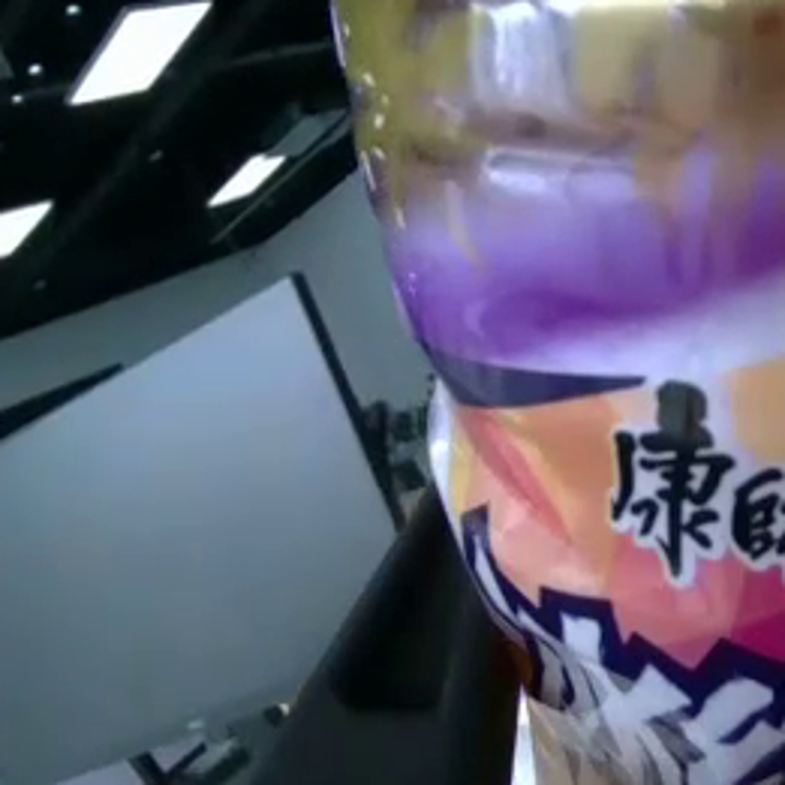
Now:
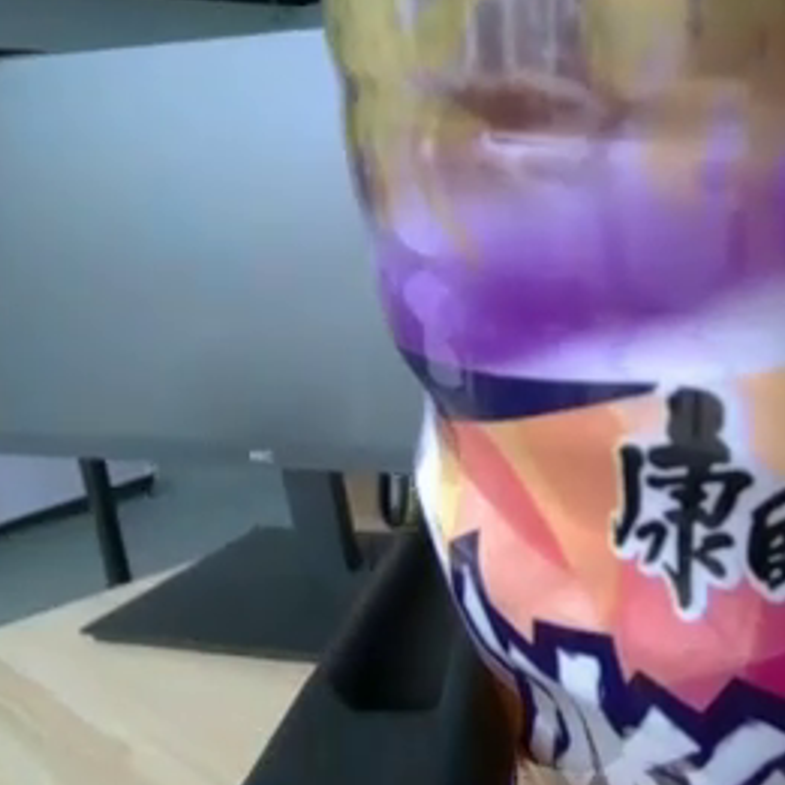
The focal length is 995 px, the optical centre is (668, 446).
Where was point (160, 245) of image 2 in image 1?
[39, 579]
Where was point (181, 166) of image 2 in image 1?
[27, 515]
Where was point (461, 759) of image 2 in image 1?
on the gripper
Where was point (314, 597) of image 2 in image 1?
out of view
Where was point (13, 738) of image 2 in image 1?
out of view
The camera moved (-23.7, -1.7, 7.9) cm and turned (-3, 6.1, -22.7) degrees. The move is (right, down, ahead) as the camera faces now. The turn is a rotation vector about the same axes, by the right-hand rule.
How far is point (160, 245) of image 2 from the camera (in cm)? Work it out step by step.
Match in image 1: (39, 579)
Lens distortion: small
Corrected for the turn = (39, 579) rotated by (3, -6.1, 22.7) degrees = (-111, 241)
Disparity in x = -111 − 160 = -271 px
Pixels from centre = -111 − 668 = -779 px
Depth = (focal length × move right − pixels from centre × move ahead) / disparity = (995 × (-23.7) − (-779) × 7.9) / (-271) = (-23581.5 − (-6154.1)) / (-271) = -17427.4 / (-271) = 64.3 cm
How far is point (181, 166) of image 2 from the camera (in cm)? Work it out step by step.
Match in image 1: (27, 515)
Lens distortion: small
Corrected for the turn = (27, 515) rotated by (3, -6.1, 22.7) degrees = (-99, 172)
Disparity in x = -99 − 181 = -280 px
Pixels from centre = -99 − 668 = -767 px
Depth = (focal length × move right − pixels from centre × move ahead) / disparity = (995 × (-23.7) − (-767) × 7.9) / (-280) = (-23581.5 − (-6059.3)) / (-280) = -17522.2 / (-280) = 62.6 cm
